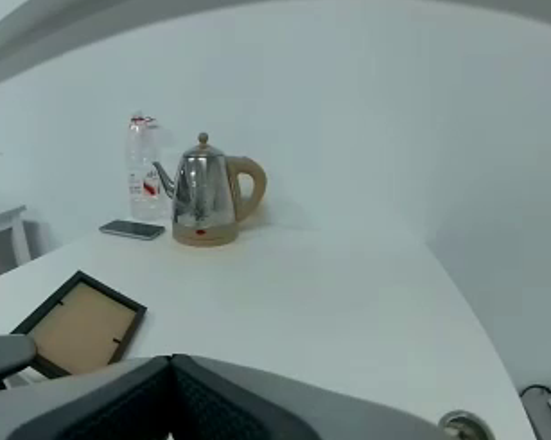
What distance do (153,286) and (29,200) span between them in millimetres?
1003

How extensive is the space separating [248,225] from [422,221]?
1.382 ft

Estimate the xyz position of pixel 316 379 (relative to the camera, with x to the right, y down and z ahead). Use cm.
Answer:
(5.2, 16.8, 27.7)

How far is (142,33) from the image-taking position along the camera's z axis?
604 mm

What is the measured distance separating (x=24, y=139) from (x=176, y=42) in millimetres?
803

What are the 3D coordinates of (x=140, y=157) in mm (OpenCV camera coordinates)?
(-355, -176, 660)

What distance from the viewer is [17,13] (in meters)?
0.48

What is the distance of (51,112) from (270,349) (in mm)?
1048

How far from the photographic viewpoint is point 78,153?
75.0cm

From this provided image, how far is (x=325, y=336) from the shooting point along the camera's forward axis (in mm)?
346

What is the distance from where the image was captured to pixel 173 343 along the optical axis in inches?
11.50

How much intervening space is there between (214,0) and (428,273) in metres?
0.77

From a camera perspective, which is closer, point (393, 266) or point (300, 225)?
point (393, 266)

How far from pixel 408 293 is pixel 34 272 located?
2.202 ft

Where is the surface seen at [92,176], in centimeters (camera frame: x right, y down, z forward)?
(-60.7, -15.4, 76.7)

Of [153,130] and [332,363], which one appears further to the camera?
[153,130]

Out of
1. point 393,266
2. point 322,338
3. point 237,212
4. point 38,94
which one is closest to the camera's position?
point 322,338

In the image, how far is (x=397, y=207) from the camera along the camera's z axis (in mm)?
656

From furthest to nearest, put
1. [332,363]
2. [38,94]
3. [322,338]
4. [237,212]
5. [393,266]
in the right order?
[38,94], [237,212], [393,266], [322,338], [332,363]

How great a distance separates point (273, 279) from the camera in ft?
1.54

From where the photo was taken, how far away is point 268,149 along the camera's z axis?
26.09 inches

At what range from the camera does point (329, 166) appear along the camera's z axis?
2.146 feet
